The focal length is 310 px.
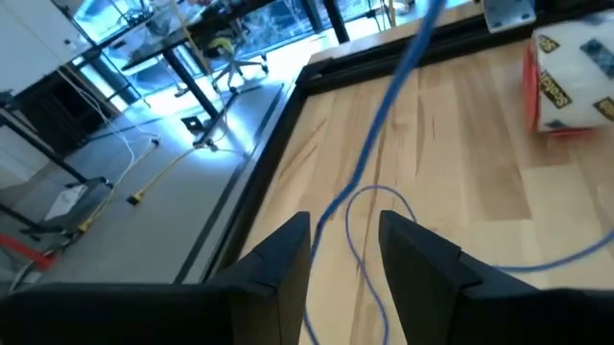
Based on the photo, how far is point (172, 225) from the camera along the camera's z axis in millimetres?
1987

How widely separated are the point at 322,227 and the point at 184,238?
1.73 metres

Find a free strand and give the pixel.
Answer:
(379, 125)

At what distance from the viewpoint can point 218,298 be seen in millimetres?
36

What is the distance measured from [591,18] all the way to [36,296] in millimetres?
327

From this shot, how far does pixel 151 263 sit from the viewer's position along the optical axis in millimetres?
1804

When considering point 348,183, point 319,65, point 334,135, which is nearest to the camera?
point 348,183

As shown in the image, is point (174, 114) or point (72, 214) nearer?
point (72, 214)

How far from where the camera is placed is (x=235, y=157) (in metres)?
2.29

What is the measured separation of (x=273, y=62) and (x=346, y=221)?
3.37 m

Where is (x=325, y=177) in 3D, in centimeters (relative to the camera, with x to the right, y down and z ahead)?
(1.9, 0.3, 37.5)

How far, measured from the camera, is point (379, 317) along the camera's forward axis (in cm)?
23.4

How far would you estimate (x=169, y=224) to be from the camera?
2012 mm

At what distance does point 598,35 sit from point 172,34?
2461 mm

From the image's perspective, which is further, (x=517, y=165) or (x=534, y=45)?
(x=517, y=165)

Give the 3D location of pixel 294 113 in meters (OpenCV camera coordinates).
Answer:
(-0.026, -0.101, 0.506)

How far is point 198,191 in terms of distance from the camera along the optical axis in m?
2.17

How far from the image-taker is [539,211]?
238mm
